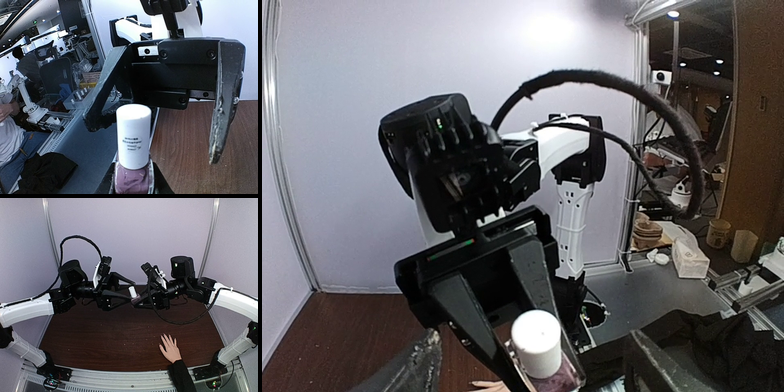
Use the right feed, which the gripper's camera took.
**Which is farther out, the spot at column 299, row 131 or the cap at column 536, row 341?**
The spot at column 299, row 131

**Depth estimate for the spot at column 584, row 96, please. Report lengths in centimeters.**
65.6 centimeters

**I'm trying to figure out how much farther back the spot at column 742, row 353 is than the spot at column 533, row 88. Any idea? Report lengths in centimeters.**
24.7 centimeters

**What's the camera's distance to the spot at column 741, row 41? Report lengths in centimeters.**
190.1 centimeters

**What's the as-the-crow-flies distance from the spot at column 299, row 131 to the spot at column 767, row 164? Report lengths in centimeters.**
313.9 centimeters

